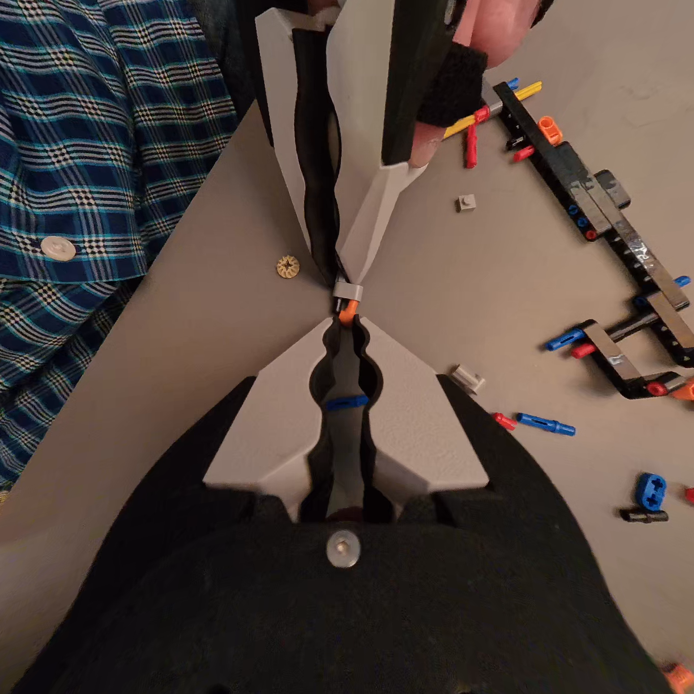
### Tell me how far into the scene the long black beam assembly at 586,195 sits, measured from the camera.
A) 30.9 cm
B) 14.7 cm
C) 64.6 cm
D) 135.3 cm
B)

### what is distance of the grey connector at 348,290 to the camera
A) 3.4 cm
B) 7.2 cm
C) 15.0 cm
C)

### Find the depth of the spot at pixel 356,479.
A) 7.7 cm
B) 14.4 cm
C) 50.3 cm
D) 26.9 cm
B)

